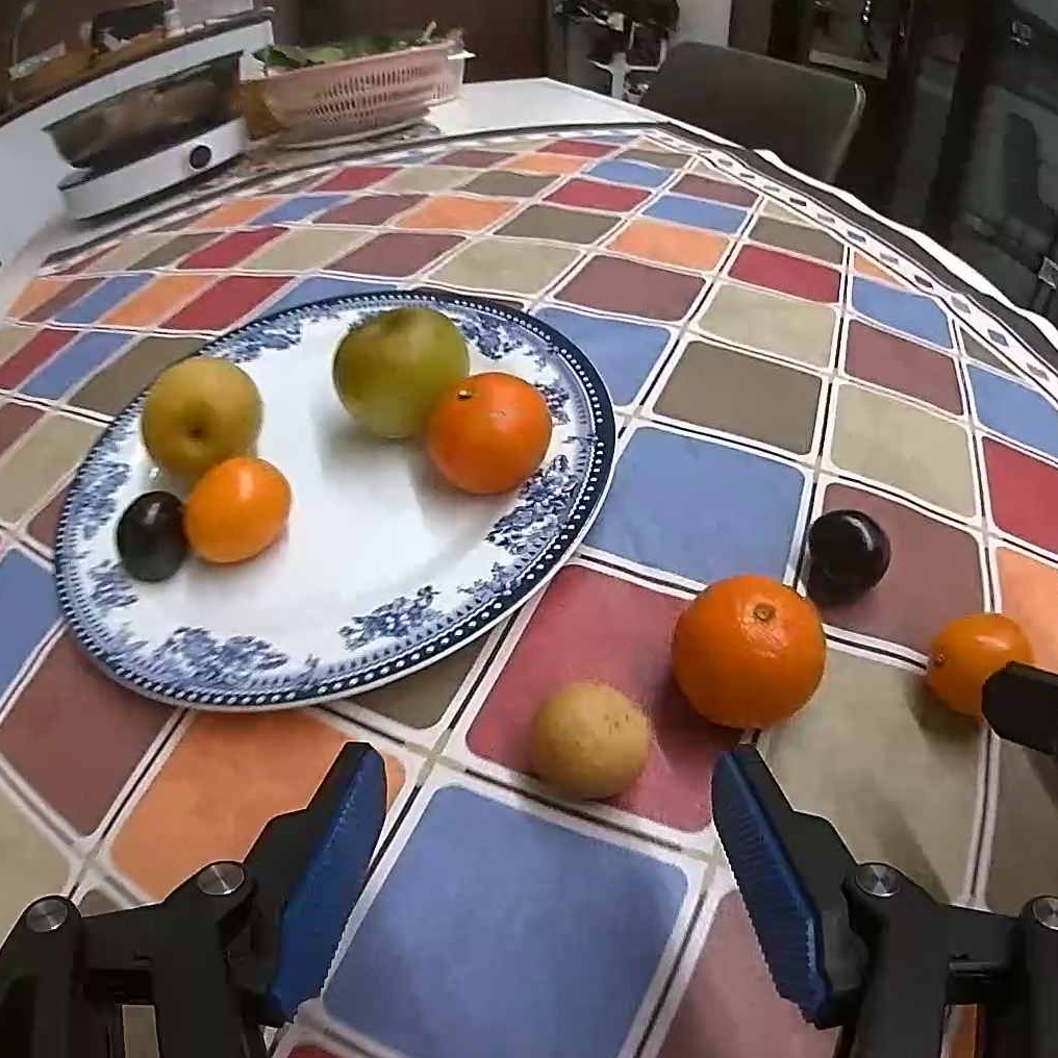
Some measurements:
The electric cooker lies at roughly 47.0 centimetres from the camera.
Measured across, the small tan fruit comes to 2.9 centimetres.
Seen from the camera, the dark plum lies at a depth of 17.9 centimetres.
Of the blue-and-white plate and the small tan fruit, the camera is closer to the small tan fruit.
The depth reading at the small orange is 14.9 centimetres.
